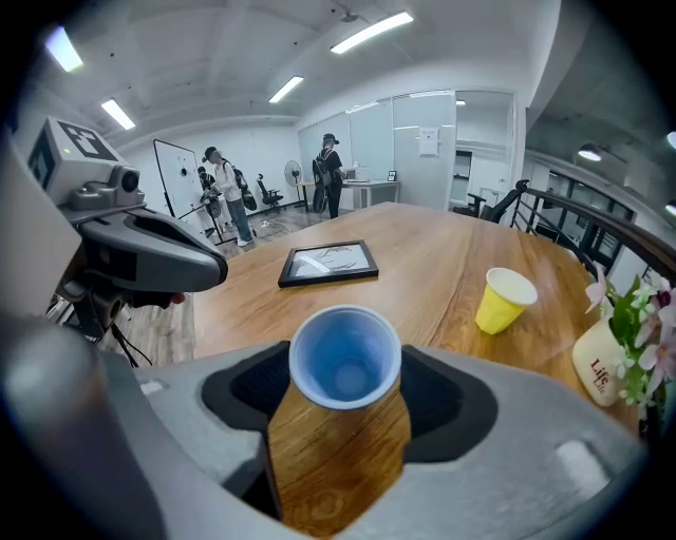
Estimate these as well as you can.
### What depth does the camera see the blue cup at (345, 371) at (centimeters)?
The camera is 11.8 cm from the blue cup at (345, 371).

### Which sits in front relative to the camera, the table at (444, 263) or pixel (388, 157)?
It's the table at (444, 263).

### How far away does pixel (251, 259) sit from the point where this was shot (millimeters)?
About 437 mm.

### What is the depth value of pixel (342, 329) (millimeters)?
Somewhere near 115 mm.

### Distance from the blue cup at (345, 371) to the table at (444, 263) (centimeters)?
Approximately 33.7 cm.

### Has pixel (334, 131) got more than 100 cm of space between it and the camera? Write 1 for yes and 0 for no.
1

